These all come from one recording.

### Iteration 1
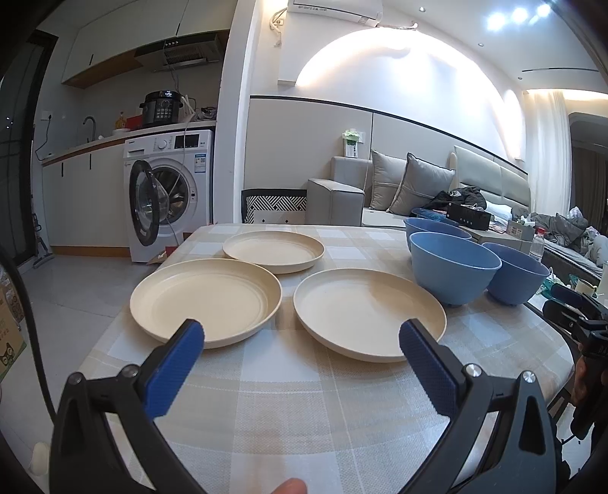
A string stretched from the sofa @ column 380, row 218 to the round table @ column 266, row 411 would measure 1.38 m.
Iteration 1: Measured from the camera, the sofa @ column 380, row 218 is 1.39 m away.

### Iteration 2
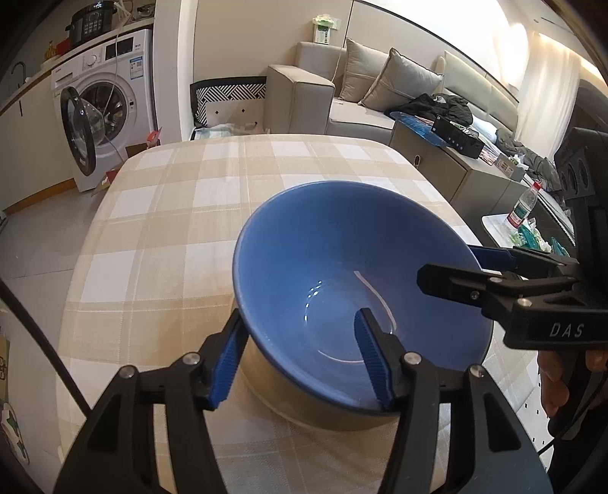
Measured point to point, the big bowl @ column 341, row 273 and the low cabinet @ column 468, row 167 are 0.65 m apart.
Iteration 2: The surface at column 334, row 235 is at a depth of 0.19 m.
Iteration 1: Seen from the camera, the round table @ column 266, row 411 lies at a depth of 0.15 m.
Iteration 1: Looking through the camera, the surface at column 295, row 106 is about 1.61 m away.
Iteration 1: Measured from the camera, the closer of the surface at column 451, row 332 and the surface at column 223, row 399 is the surface at column 223, row 399.
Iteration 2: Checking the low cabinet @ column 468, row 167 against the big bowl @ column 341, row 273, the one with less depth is the big bowl.
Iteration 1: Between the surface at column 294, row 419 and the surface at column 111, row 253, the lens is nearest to the surface at column 294, row 419.
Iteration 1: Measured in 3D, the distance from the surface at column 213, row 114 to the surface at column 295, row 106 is 0.72 m.
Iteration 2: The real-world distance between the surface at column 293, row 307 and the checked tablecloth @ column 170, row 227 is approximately 0.22 m.
